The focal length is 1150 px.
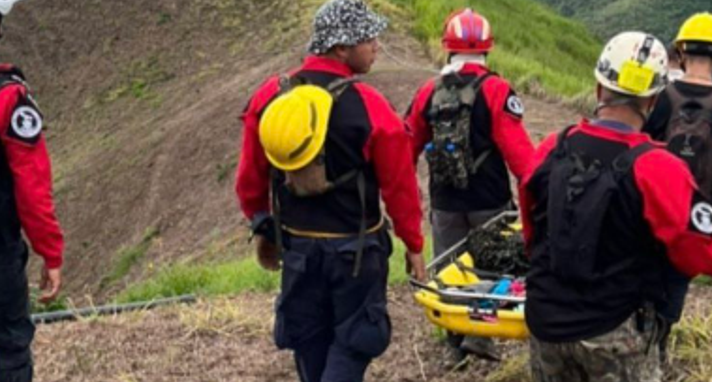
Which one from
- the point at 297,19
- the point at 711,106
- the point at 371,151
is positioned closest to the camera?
the point at 371,151

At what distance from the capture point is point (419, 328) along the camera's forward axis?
676cm

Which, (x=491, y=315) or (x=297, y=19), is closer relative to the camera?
(x=491, y=315)

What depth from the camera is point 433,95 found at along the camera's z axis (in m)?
5.64

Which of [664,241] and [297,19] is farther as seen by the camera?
[297,19]

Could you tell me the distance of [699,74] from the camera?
18.3ft

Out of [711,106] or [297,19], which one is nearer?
[711,106]

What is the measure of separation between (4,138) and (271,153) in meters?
0.98

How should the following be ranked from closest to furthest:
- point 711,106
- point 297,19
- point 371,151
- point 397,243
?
1. point 371,151
2. point 711,106
3. point 397,243
4. point 297,19

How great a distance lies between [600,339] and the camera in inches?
151

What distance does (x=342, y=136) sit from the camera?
437 centimetres

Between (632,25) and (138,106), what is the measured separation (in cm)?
4846

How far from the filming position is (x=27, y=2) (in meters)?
24.0

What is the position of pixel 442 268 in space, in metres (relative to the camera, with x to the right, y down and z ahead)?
(0.41, 0.37, 5.51)

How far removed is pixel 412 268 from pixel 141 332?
2.67m

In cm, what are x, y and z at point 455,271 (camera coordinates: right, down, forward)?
(44, 36, 510)

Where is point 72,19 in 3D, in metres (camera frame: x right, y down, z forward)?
(-5.72, -3.45, 23.11)

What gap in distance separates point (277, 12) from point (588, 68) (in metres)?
8.46

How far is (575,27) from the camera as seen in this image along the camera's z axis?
32724 millimetres

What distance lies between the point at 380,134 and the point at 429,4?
16.2 metres

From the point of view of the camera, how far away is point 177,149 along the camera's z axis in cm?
1605

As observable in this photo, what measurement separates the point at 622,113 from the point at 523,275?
1.48 m

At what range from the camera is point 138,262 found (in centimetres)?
1409
